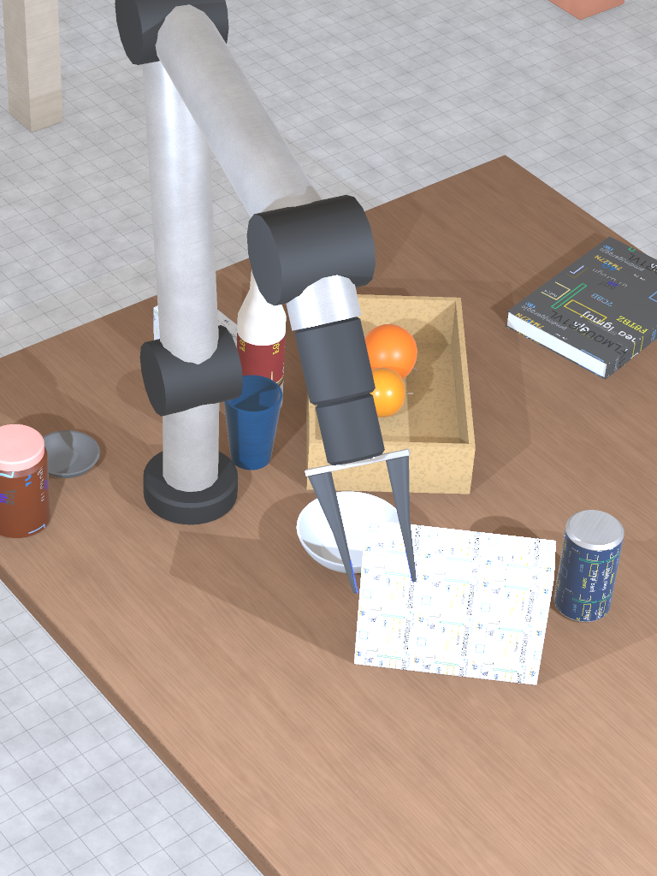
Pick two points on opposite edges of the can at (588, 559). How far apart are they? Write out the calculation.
Physical size ≈ 13.3 cm
Edges: (577, 621), (598, 510)
Size in pixels = √((598 - 577)² + (621 - 510)²) = 113 px
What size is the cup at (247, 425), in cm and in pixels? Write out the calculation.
Physical size ≈ 11.5 cm
Edges: (240, 467), (257, 375)
Size in pixels = √((257 - 240)² + (467 - 375)²) = 94 px
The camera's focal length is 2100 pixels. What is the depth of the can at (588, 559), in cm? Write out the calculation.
Distance from the camera = focal length × physical size / size in pixels = 2100 × 13.3 / 113 = 247.2 cm
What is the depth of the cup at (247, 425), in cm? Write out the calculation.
Distance from the camera = focal length × physical size / size in pixels = 2100 × 11.5 / 94 = 256.9 cm
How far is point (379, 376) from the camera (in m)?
2.636
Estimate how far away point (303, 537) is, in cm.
246.2
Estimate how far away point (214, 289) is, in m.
2.353
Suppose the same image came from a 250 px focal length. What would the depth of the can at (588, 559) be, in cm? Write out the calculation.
Distance from the camera = focal length × physical size / size in pixels = 250 × 13.3 / 113 = 29.4 cm
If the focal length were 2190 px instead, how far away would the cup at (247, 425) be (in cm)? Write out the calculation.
Distance from the camera = focal length × physical size / size in pixels = 2190 × 11.5 / 94 = 267.9 cm
